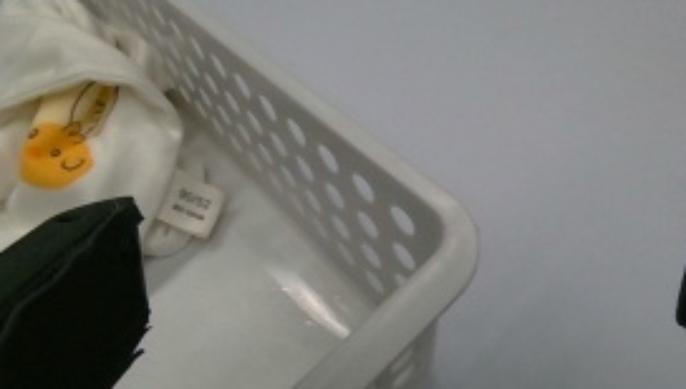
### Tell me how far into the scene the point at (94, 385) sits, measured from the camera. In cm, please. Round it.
8

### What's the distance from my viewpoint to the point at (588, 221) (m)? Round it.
0.21

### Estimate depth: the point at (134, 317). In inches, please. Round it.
3

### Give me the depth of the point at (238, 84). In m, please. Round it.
0.18

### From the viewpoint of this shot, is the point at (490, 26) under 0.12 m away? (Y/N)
N

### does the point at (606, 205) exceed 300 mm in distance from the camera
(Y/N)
N

